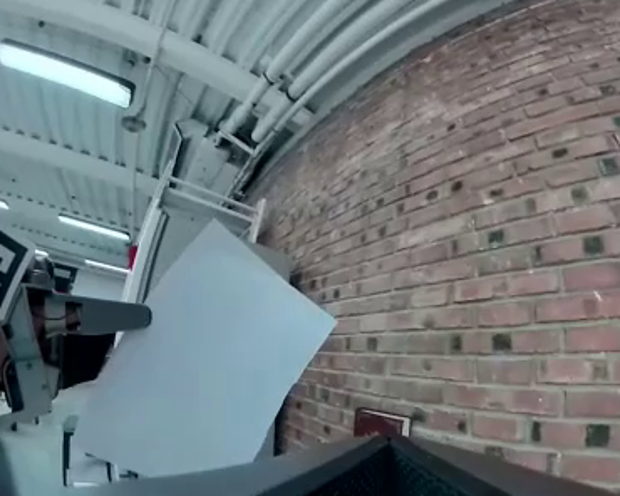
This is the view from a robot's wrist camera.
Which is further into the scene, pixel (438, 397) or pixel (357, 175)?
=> Pixel (357, 175)
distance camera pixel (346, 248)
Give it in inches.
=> 35.3 inches
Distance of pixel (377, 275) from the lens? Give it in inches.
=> 28.2 inches
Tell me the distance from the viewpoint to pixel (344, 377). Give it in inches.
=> 27.1 inches
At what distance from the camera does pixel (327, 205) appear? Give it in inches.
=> 44.0 inches
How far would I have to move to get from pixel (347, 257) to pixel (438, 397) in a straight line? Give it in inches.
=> 21.6 inches
